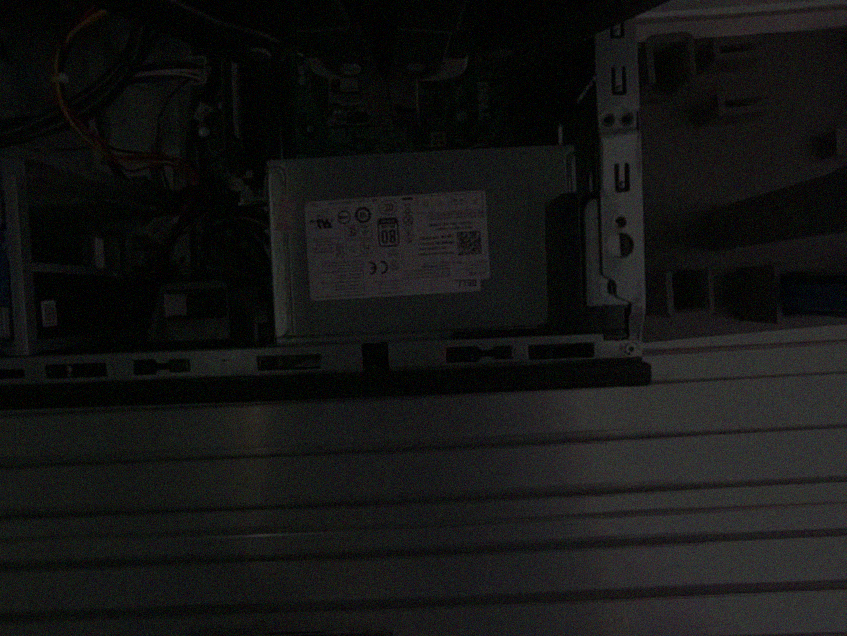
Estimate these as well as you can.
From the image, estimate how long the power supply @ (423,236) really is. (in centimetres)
11.6 cm.

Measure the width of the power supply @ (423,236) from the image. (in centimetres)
7.6 cm.

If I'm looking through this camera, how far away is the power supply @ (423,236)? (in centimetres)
22.2 cm.

